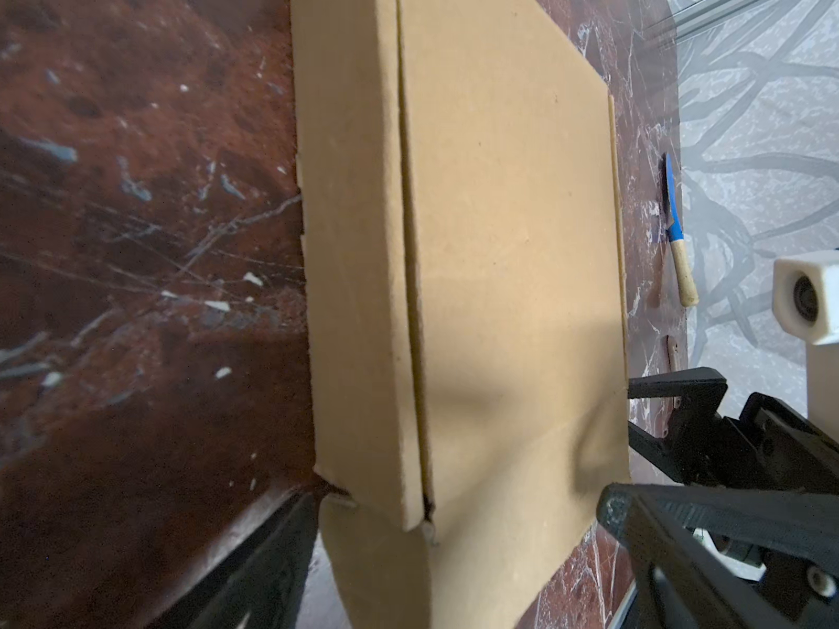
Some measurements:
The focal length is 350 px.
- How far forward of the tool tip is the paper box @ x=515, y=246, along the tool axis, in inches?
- Ignoring sideways offset, the paper box @ x=515, y=246 is ahead of the fingertips along the gripper's axis by 2.1in.
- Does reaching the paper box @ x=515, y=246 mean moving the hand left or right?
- To bring the tool in line with the paper box @ x=515, y=246, nudge it right.
